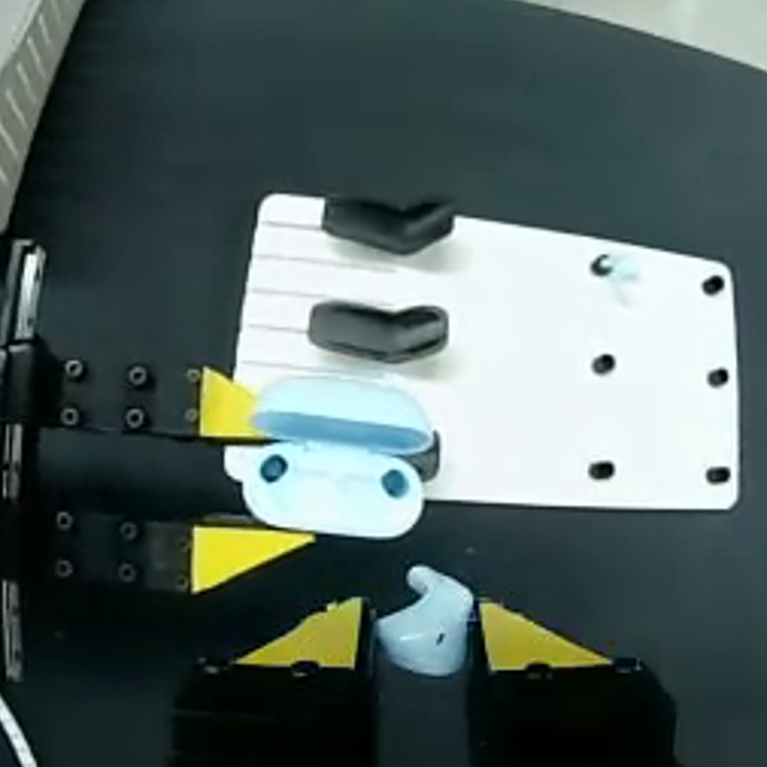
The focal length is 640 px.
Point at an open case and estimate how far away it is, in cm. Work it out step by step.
Position in the image: (338, 456)
Opposite edges: (319, 532), (337, 376)
Span in pixels = √((337 - 319)² + (532 - 376)²) = 157 px
True span ≈ 4.3 cm
Distance = focal length · true span / span in pixels = 640 · 4.3 / 157 = 17.5 cm
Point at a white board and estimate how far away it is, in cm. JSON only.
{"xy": [656, 377], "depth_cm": 36.3}
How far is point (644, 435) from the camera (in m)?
0.35
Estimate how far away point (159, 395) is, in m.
0.17
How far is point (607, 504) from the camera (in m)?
0.34
